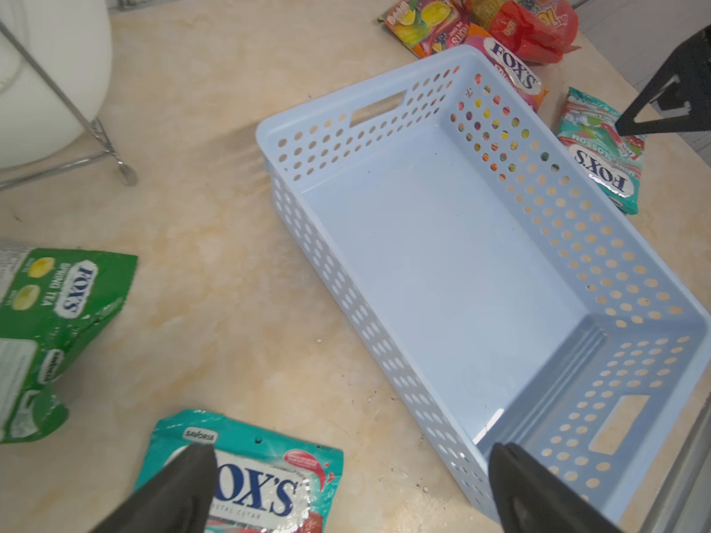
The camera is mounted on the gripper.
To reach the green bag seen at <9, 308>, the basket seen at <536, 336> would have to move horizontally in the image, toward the left.
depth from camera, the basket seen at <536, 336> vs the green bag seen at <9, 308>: farther
